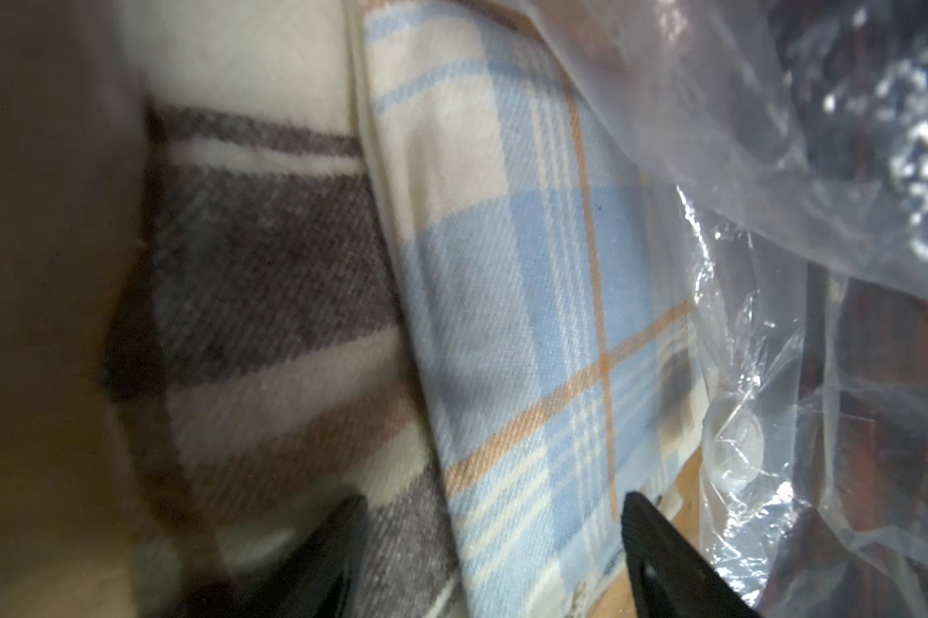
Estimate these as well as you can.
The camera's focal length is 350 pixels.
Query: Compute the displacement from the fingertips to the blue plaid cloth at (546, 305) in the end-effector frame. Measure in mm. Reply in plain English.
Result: 24 mm to the right, 32 mm up and 50 mm forward to reach the blue plaid cloth.
